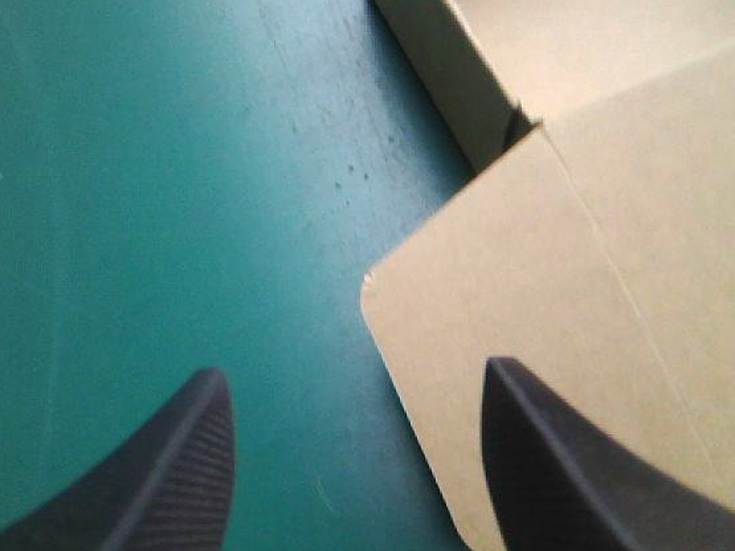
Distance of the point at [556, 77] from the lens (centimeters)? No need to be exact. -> 38 cm from the camera.
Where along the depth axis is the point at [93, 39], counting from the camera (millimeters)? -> 422 mm or so.
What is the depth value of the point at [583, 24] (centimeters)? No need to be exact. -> Depth: 39 cm.
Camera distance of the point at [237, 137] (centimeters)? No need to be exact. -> 39 cm, roughly.
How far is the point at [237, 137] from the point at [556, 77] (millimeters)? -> Somewhere around 191 mm.
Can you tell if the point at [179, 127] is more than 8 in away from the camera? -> Yes
